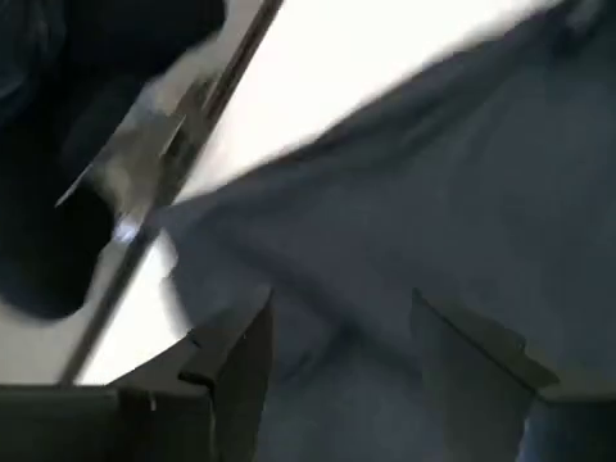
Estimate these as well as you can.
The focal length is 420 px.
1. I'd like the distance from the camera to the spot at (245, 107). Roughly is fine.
38 cm
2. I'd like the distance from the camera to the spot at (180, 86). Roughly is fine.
37 cm
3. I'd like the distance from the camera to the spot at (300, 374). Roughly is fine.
32 cm
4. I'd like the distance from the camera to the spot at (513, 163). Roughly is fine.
33 cm
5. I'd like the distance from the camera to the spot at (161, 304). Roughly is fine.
35 cm
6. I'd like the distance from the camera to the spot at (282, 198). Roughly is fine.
35 cm
